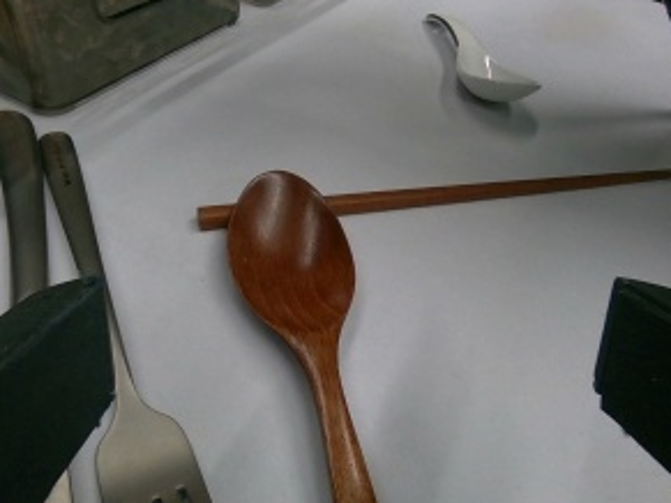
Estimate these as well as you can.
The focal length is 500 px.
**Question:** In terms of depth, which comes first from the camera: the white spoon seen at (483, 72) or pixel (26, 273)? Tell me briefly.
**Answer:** Closer: pixel (26, 273)

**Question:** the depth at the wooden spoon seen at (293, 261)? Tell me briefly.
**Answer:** 16.6cm or so.

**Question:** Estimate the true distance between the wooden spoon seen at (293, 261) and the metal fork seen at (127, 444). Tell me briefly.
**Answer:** Estimated: 7.3cm.

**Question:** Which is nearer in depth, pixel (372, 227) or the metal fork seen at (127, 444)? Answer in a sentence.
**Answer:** The nearer one is the metal fork seen at (127, 444).

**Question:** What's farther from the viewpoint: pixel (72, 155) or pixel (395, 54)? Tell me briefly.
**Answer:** Farther: pixel (395, 54)

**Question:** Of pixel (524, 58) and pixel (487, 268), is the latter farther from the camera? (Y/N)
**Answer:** N

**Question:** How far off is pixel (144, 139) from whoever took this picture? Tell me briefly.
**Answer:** Close to 21.2cm.

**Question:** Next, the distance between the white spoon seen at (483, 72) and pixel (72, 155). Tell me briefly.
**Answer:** About 21.7cm apart.

